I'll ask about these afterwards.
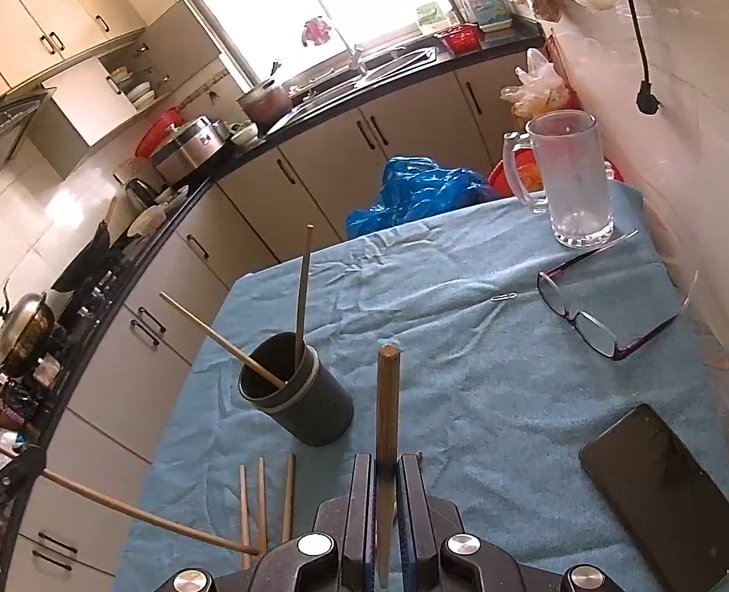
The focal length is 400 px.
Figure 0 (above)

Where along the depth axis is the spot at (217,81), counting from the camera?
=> 1805 mm
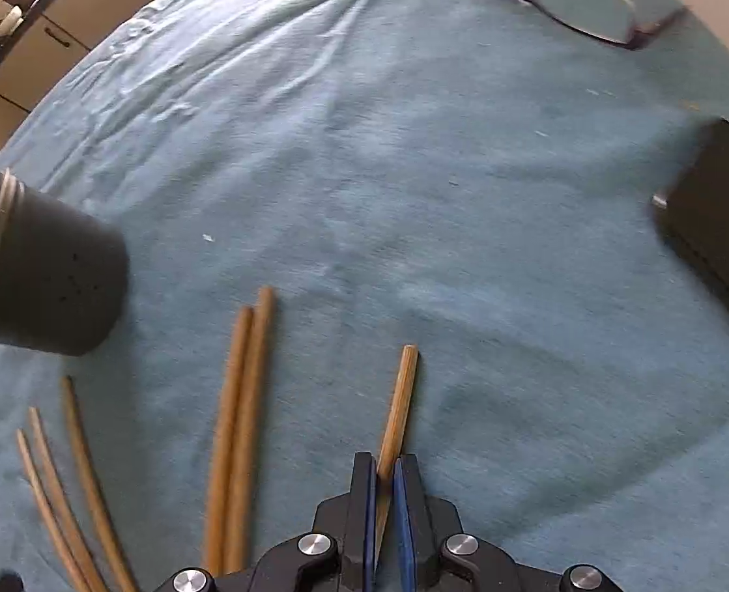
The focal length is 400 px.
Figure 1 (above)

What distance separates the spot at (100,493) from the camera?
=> 154 mm
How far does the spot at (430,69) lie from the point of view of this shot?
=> 160 mm
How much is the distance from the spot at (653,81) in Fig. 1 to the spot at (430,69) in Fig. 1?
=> 105 mm
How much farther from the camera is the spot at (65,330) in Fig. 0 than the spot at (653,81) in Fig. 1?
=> 1028 mm
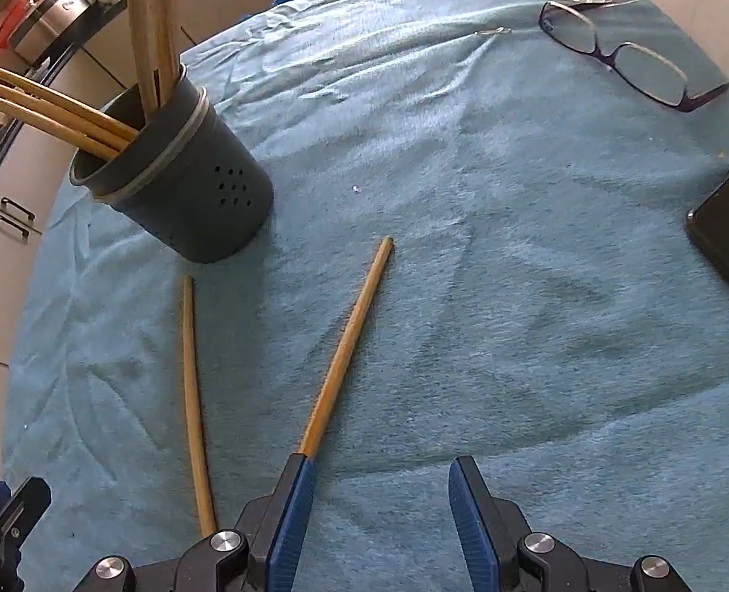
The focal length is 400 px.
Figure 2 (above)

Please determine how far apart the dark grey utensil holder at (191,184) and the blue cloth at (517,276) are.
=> 161 mm
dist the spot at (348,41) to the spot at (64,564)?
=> 481 mm
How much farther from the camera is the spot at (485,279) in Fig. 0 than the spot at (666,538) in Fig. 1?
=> 373 mm
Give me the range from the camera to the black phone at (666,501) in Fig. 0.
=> 199 mm
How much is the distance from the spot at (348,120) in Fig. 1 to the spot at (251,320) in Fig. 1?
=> 94 mm
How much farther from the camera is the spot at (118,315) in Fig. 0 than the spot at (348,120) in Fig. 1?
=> 944 mm
